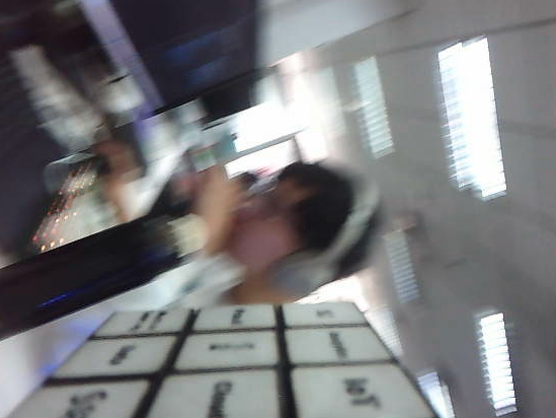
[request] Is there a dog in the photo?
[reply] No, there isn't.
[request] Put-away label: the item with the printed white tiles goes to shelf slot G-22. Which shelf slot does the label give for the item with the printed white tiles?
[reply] The label gives shelf slot G-22.
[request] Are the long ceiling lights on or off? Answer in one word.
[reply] On
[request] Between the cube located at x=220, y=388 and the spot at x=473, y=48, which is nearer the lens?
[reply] The cube located at x=220, y=388
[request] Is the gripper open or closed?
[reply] Can't tell; no gripper is clearly visible.
